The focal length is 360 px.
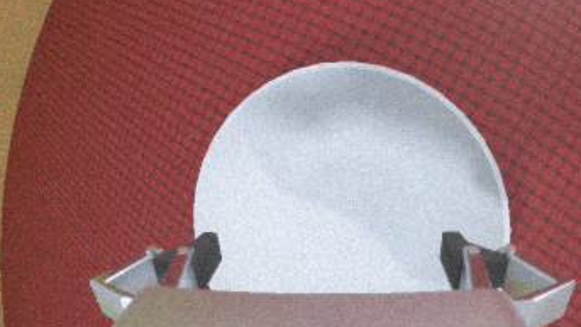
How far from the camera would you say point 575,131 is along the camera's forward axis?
0.537 ft

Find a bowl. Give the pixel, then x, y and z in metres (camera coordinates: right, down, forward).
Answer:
(346, 185), at (0.035, 0.014, 0.218)

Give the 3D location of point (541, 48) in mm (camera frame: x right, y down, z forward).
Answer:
(148, -77, 172)

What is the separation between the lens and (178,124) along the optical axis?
0.28 m

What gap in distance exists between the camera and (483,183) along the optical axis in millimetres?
160

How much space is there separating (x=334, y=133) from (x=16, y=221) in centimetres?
49.2

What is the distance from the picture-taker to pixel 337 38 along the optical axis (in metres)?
0.22

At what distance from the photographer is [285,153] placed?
8.95 inches

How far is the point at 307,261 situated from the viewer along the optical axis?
0.751 ft

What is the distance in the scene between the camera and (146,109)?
0.29 m

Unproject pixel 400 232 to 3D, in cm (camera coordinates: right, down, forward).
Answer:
(6.6, 4.2, 20.4)

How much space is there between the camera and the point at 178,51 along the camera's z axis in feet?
0.91
